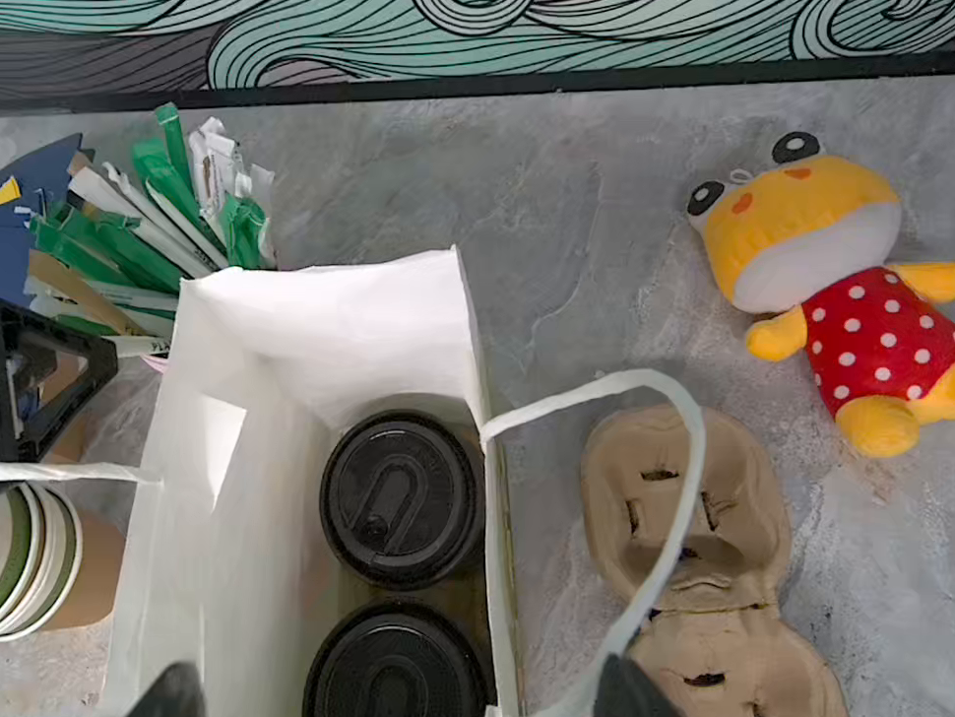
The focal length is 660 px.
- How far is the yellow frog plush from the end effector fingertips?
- Roughly 428 mm.
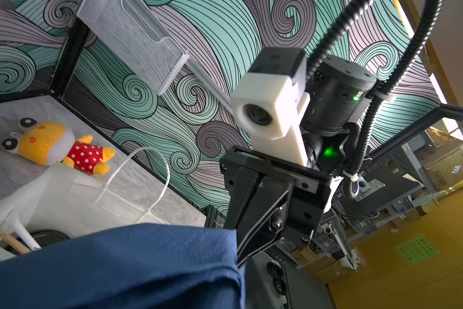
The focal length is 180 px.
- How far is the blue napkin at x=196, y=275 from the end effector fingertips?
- Roughly 27 mm.
